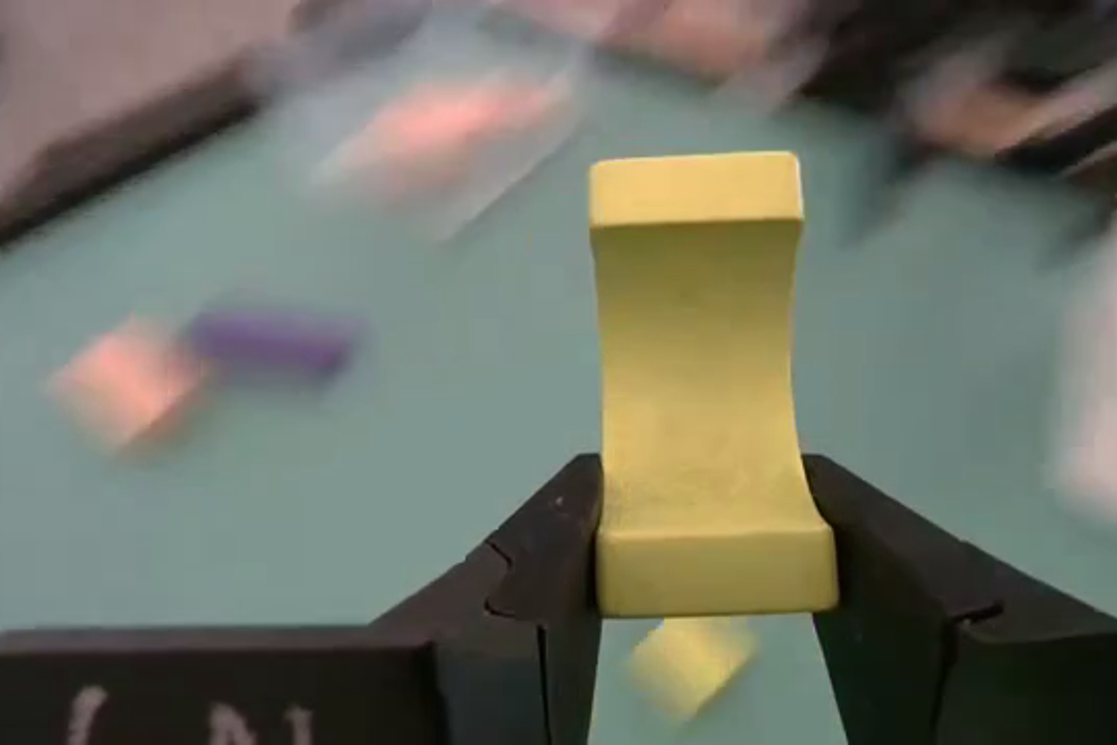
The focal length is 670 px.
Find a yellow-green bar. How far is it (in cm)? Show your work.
Location: (698, 373)
Edges: (696, 158), (718, 612)
Size in the image = sqrt((718 - 696)^2 + (612 - 158)^2) = 455 px
Physical size ≈ 6.1 cm
Distance = focal length * physical size / size in the image = 670 * 6.1 / 455 = 9.0 cm
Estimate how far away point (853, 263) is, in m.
0.450
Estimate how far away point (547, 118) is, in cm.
48.3
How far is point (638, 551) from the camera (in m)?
0.082
